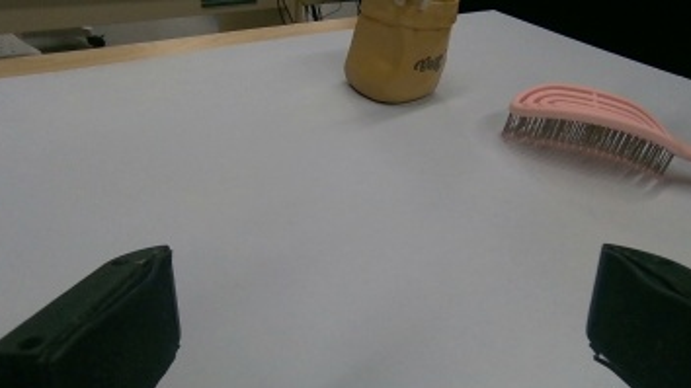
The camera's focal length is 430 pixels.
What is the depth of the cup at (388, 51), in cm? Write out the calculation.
Physical size ≈ 7.8 cm
Edge pixels: (348, 51), (446, 51)
Size in pixels = 446 - 348 = 98 px
Depth = focal length × physical size / size in pixels = 430 × 7.8 / 98 = 34.2 cm
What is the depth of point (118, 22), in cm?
126.5
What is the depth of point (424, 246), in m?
0.22
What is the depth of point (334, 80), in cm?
37.1
